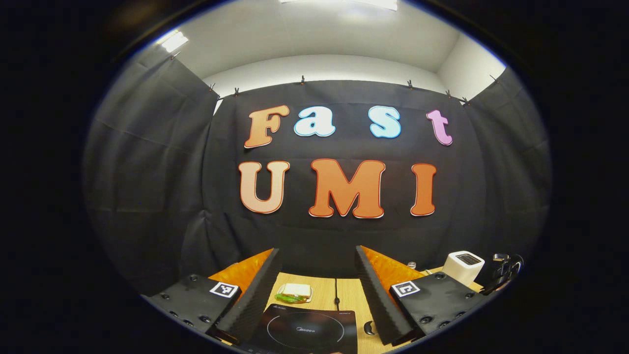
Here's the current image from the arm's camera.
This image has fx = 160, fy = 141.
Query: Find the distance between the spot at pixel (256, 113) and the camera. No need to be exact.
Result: Roughly 35 in.
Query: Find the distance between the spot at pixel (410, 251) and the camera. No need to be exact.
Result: Roughly 23 in.
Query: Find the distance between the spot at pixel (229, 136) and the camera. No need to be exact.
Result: Roughly 35 in.
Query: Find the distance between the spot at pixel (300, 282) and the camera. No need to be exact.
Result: Roughly 23 in.
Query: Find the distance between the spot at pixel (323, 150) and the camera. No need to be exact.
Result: Roughly 30 in.
